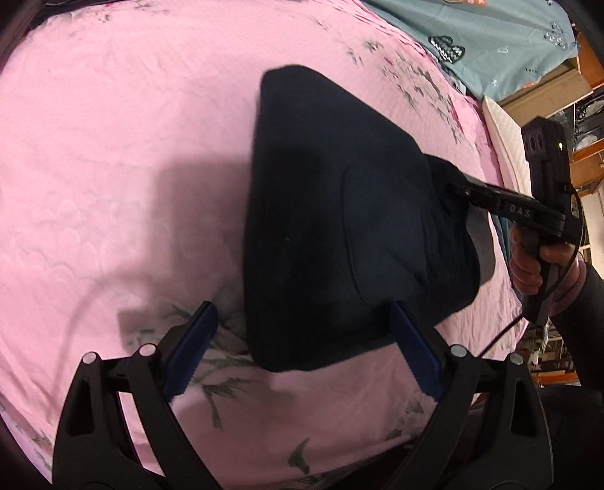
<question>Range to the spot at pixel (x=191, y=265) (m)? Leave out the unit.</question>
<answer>0.119</answer>
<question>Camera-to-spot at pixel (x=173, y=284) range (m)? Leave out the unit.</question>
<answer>0.112</answer>
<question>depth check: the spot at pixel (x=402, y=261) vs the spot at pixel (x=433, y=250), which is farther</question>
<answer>spot at pixel (x=433, y=250)</answer>
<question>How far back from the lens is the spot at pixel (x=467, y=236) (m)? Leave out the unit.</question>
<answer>0.176</answer>
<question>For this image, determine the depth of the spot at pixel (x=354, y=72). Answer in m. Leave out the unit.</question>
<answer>0.235</answer>
